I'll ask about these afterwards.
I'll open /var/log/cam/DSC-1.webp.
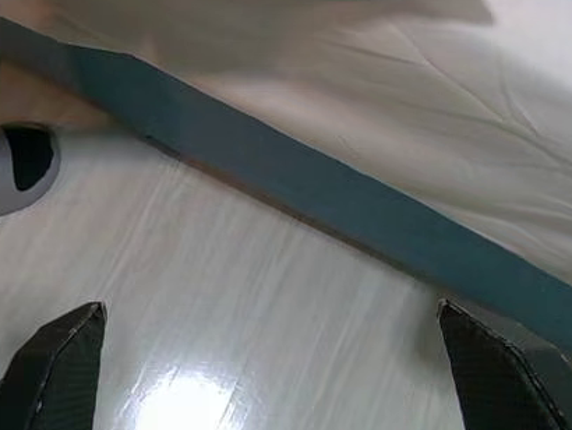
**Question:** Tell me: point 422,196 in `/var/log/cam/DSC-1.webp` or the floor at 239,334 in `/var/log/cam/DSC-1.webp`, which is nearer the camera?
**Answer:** point 422,196 in `/var/log/cam/DSC-1.webp`

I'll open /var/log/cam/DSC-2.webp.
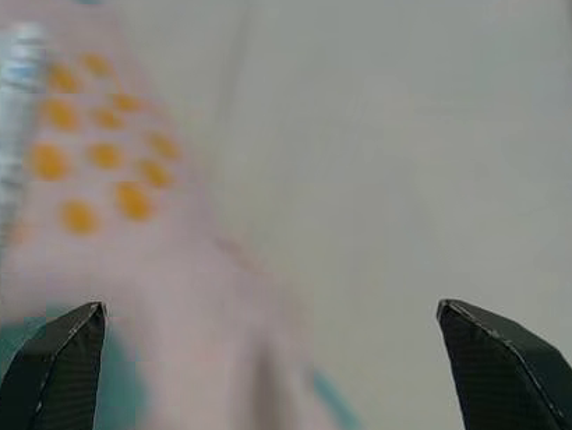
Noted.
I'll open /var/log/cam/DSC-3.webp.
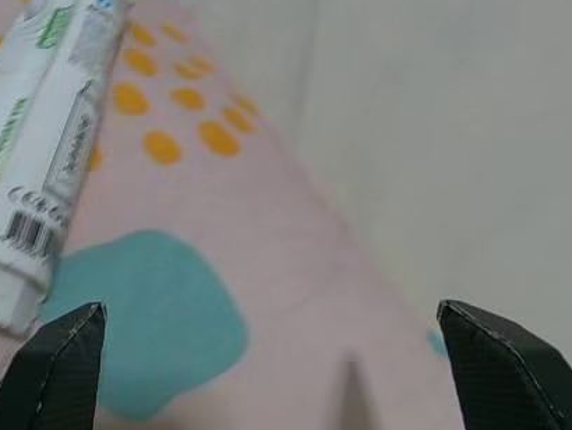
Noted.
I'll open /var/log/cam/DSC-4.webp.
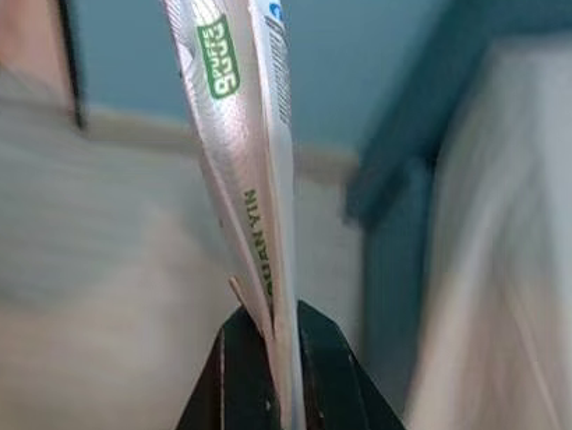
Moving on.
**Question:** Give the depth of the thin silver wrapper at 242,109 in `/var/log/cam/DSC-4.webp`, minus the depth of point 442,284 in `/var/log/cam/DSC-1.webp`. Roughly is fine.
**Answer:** -25 inches

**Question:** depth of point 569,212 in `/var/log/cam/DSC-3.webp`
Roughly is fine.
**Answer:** 14 inches

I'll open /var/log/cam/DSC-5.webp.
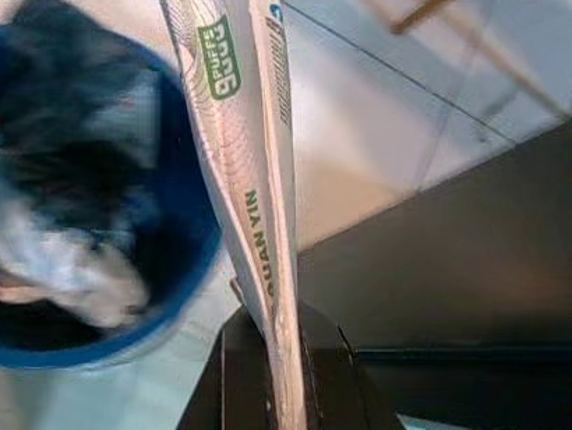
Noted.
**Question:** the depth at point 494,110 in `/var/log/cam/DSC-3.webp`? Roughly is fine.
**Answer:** 16 inches

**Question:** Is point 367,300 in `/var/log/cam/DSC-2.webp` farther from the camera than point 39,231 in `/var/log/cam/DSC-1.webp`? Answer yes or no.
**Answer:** no

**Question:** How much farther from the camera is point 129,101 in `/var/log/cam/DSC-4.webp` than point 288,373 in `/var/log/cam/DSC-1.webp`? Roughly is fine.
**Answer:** 5 inches

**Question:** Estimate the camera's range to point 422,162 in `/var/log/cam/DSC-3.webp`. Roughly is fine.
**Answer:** 15 inches

